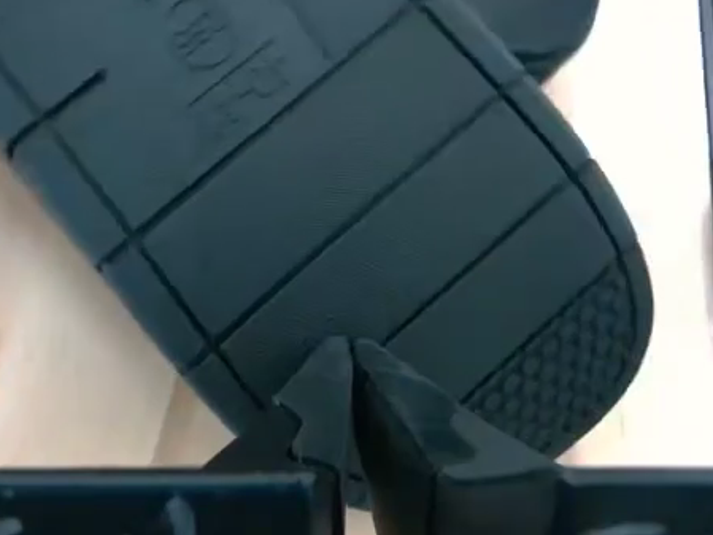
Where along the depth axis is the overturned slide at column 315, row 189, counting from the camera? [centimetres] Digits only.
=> 11.6
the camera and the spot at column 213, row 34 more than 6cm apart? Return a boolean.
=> true
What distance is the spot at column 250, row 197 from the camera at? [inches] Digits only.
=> 4.4
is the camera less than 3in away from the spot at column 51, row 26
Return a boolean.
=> false
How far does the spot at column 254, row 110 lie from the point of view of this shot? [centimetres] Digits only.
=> 11.3
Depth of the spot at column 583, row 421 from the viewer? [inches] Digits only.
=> 5.2
